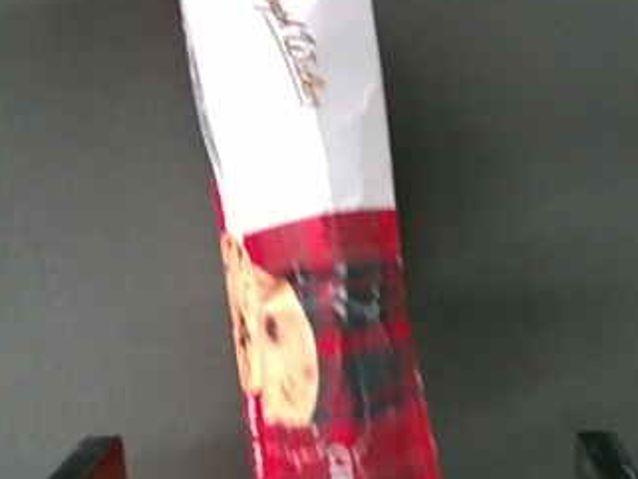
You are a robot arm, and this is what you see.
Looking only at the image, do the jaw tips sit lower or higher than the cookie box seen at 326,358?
lower
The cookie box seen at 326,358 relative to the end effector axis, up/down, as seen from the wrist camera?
up by 0.021m
